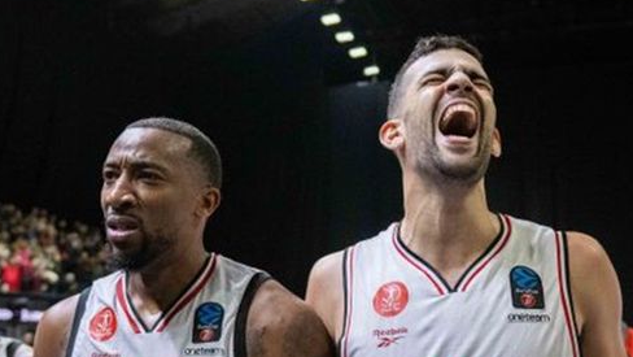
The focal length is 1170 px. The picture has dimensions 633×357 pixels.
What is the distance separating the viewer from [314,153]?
24.4 meters

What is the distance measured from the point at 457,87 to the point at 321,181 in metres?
22.0

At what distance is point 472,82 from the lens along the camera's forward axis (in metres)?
2.40

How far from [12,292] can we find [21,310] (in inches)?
10.7

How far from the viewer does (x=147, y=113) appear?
2160 cm

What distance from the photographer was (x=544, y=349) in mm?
2242

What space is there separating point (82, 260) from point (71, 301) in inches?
678

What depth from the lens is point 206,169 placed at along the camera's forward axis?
101 inches

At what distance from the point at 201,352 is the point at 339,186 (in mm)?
22014

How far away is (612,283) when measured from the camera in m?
2.40

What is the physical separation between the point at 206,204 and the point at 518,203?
21.5m

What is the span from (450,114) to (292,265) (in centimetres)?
2214

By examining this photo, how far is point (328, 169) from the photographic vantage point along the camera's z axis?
2436 centimetres

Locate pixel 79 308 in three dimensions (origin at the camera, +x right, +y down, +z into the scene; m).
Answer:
(-0.51, 0.28, 2.55)

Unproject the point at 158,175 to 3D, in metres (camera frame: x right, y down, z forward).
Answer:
(-0.33, 0.00, 2.45)

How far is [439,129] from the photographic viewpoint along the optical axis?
7.87 feet

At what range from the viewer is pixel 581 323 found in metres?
2.34

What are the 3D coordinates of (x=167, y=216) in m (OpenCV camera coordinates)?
(-0.31, 0.08, 2.46)
